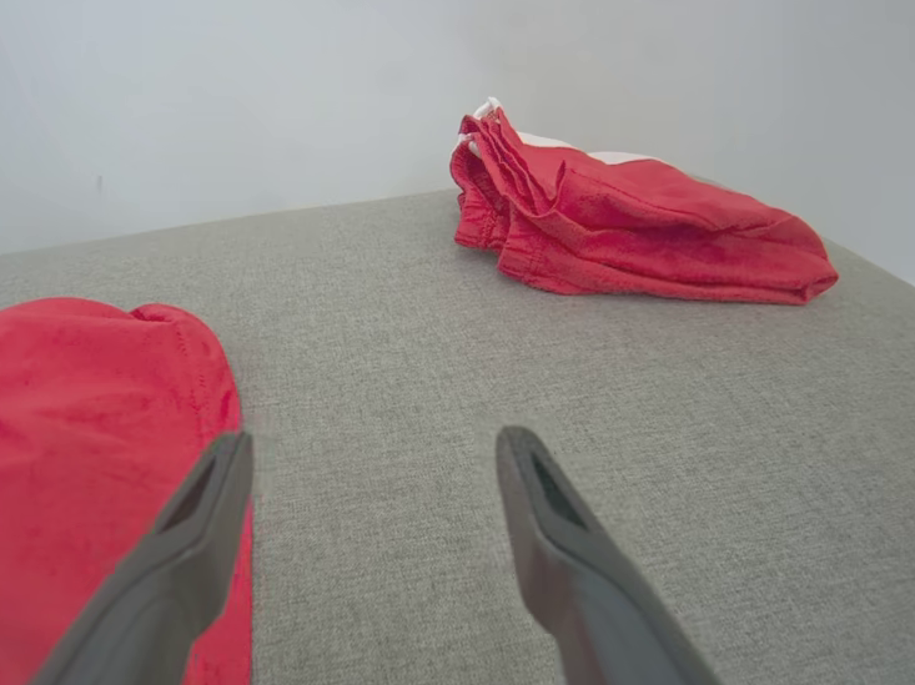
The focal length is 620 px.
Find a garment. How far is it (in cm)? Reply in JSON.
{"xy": [602, 223], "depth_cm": 27.9}
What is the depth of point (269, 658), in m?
0.166
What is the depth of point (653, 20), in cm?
54.7
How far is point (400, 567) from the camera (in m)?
0.185
